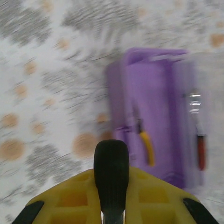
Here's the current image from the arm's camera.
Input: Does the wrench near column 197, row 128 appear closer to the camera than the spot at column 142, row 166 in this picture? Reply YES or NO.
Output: YES.
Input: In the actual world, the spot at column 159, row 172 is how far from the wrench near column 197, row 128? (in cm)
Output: 13.0
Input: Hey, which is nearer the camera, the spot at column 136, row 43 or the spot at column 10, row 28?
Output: spot at column 10, row 28
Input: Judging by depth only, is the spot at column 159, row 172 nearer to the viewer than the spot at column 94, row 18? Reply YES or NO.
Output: NO.
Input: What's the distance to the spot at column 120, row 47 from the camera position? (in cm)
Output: 33.2
